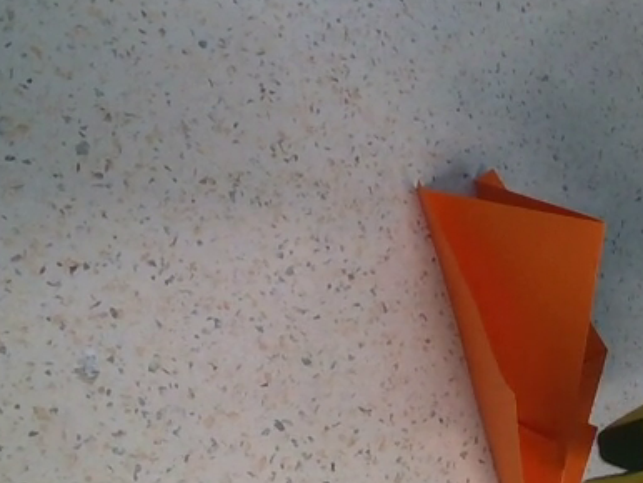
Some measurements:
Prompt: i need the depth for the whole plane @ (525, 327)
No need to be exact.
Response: About 0.27 metres.

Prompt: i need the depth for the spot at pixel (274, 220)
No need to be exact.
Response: About 0.25 metres.

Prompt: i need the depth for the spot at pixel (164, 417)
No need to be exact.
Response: About 0.21 metres.

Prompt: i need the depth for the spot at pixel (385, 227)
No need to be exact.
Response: About 0.28 metres.

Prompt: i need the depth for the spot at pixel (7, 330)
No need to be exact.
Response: About 0.19 metres.

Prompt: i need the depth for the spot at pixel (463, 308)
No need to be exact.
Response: About 0.28 metres.

